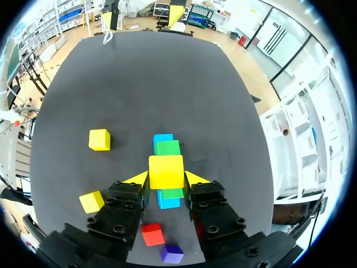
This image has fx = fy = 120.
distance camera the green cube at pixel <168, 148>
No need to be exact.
15 centimetres
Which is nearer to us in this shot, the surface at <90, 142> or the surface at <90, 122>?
the surface at <90, 142>
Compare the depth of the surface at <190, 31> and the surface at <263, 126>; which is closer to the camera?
the surface at <263, 126>
